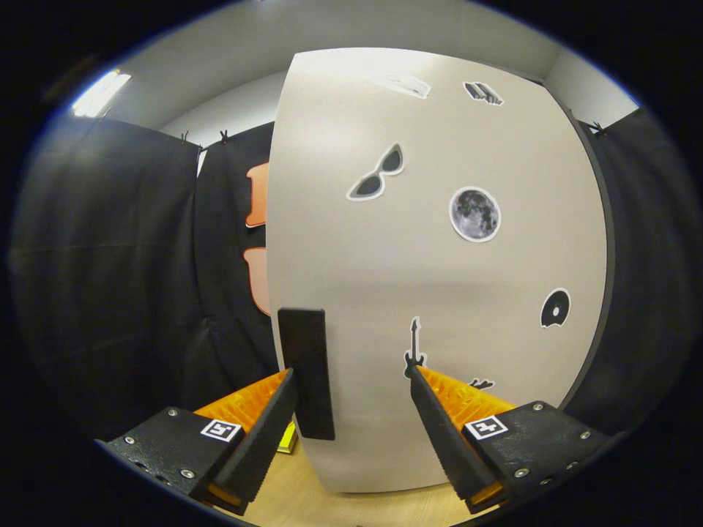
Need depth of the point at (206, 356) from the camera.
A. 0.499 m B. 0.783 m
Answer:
B
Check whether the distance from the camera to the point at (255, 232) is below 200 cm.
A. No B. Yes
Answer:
B
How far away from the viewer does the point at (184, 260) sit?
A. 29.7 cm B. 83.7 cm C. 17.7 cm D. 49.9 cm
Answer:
B
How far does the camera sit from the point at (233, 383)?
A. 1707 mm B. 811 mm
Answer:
B
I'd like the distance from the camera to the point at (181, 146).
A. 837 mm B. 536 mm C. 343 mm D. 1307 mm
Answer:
A
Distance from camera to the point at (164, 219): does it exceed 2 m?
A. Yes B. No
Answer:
B
